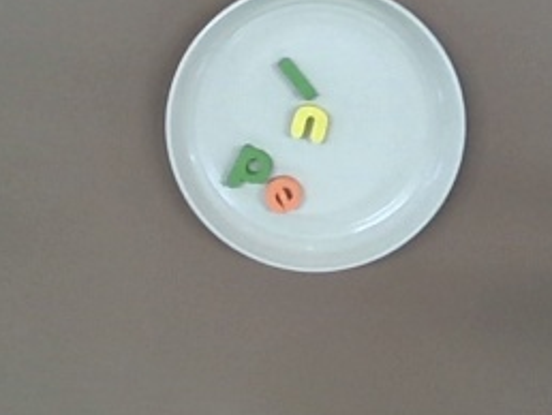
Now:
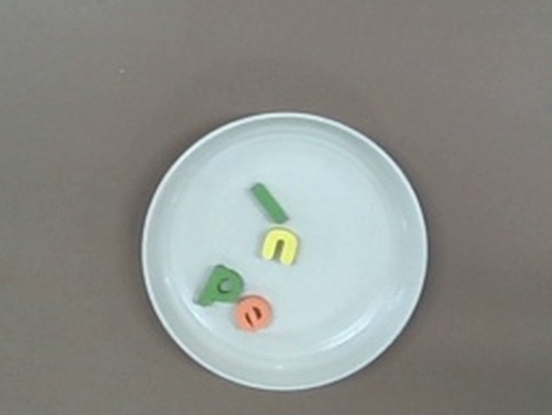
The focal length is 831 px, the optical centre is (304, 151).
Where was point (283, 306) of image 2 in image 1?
[314, 187]
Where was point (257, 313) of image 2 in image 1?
[288, 193]
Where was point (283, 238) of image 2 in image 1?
[313, 115]
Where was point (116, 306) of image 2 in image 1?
[143, 189]
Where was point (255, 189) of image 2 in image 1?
[282, 64]
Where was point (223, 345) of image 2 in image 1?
[253, 227]
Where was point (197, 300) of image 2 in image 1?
[225, 181]
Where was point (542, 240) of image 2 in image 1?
out of view
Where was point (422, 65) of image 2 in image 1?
out of view
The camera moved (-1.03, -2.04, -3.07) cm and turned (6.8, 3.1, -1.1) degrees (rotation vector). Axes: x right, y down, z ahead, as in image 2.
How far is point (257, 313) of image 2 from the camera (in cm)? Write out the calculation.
In image 1: (288, 193)
Lens distortion: small
Without the rotation = (288, 193) rotated by (-6.8, -3.1, 1.1) degrees = (241, 292)
Shift in y = 292 - 313 = -21 px
Pixels from centre = 292 - 151 = 141 px
Depth = (focal length * move down - pixels from centre * move ahead) / shift = (831 * (-2.04) - 141 * (-3.07)) / (-21) = (-1695.24 - (-432.87)) / (-21) = -1262.37 / (-21) = 60.1 cm
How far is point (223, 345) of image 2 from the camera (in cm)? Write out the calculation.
In image 1: (253, 227)
Lens distortion: small
Without the rotation = (253, 227) rotated by (-6.8, -3.1, 1.1) degrees = (204, 327)
Shift in x = 204 - 223 = -19 px
Pixels from centre = 204 - 304 = -100 px
Depth = (focal length * move right - pixels from centre * move ahead) / shift = (831 * (-1.03) - (-100) * (-3.07)) / (-19) = (-855.93 - 307) / (-19) = -1162.93 / (-19) = 61.2 cm
